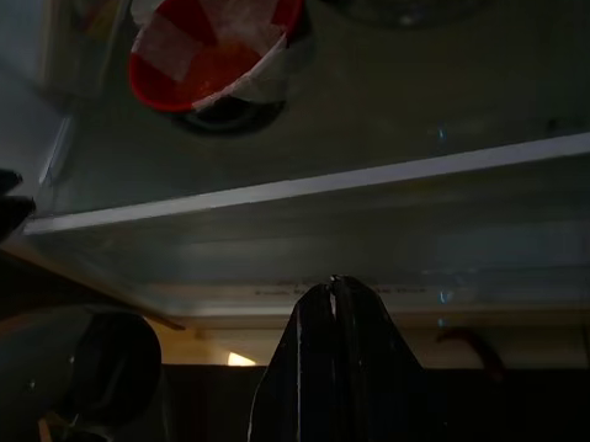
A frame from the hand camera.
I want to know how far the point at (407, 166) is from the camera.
12.6in
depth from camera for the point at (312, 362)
3.0in
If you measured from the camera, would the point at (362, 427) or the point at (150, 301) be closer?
The point at (362, 427)
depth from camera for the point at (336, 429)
2.6in
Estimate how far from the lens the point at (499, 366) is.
24.1in
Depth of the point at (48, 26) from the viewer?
17.9in
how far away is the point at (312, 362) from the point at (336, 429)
0.5in
